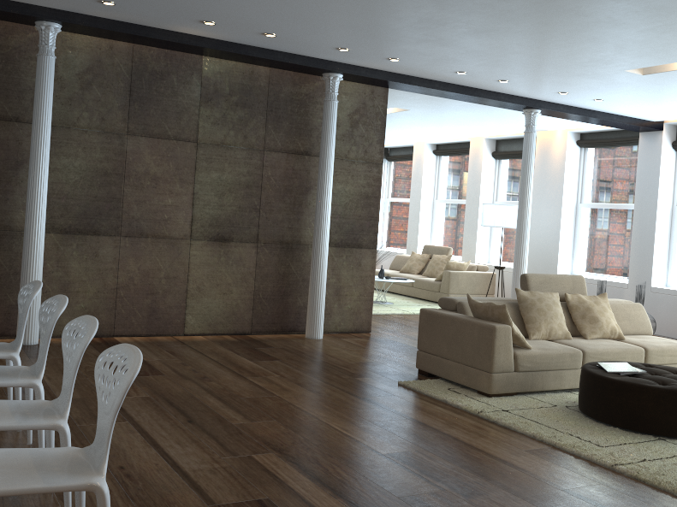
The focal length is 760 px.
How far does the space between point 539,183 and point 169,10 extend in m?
8.03

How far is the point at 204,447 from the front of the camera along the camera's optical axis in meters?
4.29

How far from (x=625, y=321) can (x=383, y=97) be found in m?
3.66

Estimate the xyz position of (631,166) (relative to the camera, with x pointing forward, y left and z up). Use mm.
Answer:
(11607, -4487, 1339)

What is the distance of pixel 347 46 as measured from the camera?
23.9 ft

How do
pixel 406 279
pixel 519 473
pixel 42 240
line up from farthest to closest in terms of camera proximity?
pixel 406 279 > pixel 42 240 > pixel 519 473

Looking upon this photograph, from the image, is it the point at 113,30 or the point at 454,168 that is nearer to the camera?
the point at 113,30

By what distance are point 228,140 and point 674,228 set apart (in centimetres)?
671

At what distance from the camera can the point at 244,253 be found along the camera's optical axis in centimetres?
814

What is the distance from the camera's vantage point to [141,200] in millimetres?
7547

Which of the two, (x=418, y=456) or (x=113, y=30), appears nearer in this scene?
(x=418, y=456)

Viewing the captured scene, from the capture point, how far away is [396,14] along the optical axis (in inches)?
237

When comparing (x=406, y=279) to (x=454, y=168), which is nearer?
(x=406, y=279)

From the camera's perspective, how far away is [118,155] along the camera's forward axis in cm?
740

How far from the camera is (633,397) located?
521cm

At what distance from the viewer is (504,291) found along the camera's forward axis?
12.1m

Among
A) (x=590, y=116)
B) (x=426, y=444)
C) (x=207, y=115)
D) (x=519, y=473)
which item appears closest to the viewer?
(x=519, y=473)

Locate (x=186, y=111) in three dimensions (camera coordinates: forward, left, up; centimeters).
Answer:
(770, 156, 145)

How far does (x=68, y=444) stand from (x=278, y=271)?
5.31 m

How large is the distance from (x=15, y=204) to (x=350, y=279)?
3.70 metres

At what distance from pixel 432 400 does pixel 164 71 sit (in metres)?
4.21

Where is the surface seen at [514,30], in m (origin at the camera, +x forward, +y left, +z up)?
(6.24, -1.46, 1.85)

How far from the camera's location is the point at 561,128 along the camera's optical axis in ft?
39.4
